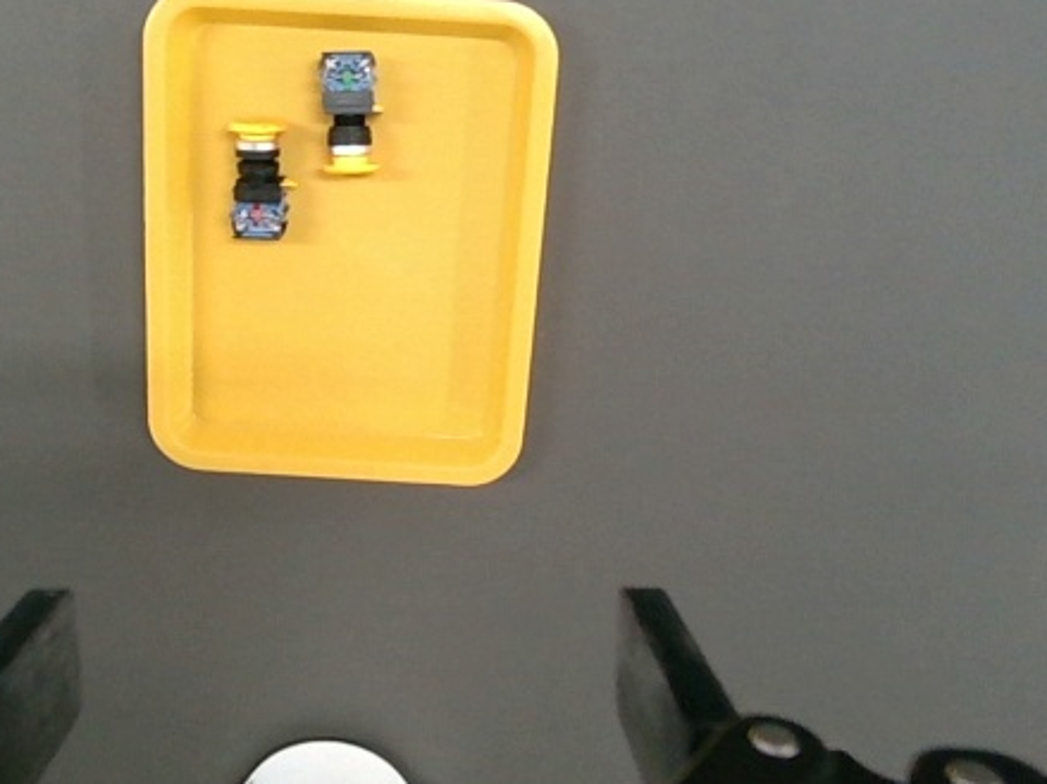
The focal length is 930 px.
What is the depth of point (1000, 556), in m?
0.69
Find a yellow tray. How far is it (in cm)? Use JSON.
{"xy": [354, 346], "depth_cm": 66.8}
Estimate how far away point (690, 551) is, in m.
0.70
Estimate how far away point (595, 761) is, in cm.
75.1
